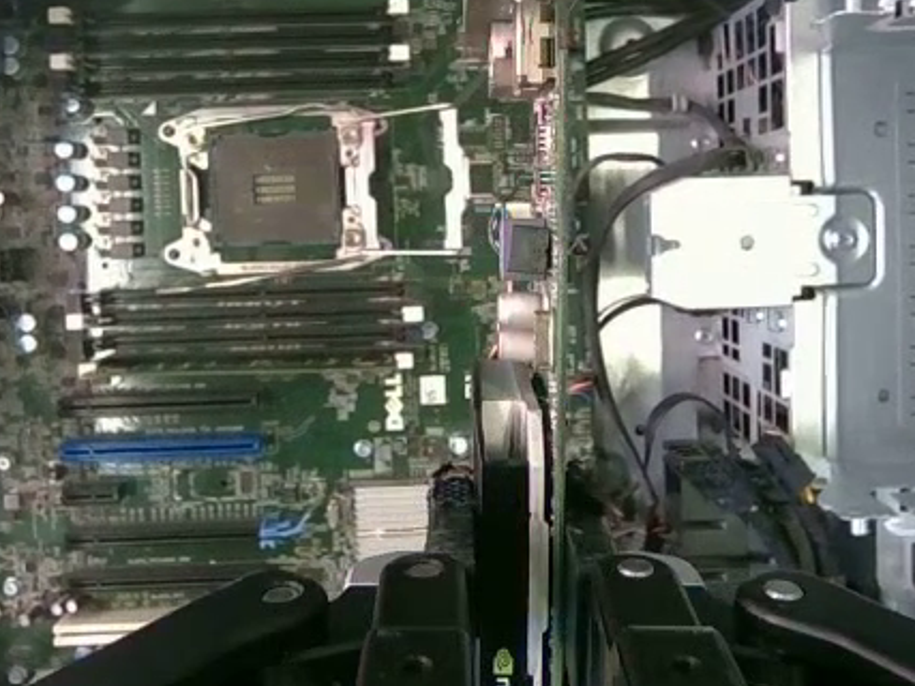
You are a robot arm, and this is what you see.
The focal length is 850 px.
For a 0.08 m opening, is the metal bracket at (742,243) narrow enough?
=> Yes.
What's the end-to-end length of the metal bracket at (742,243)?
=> 0.083 m.
